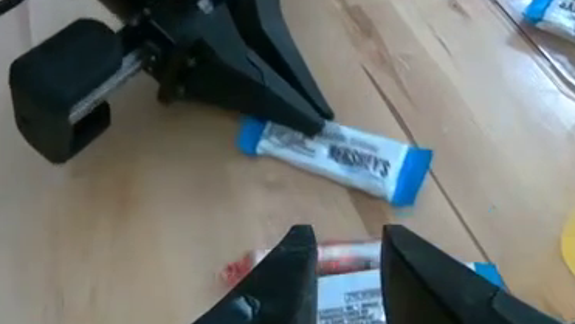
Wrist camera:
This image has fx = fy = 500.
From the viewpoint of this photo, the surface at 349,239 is 22.5 cm away.
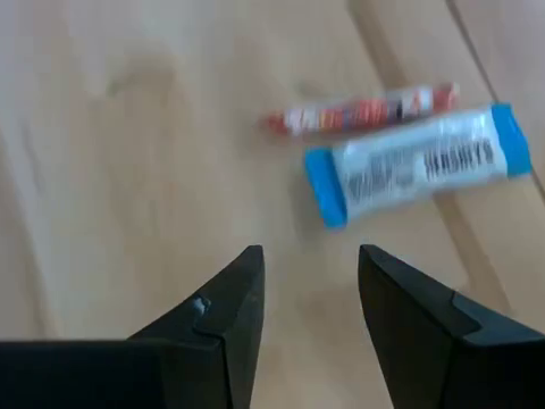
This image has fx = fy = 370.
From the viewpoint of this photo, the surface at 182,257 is 16.7 cm away.
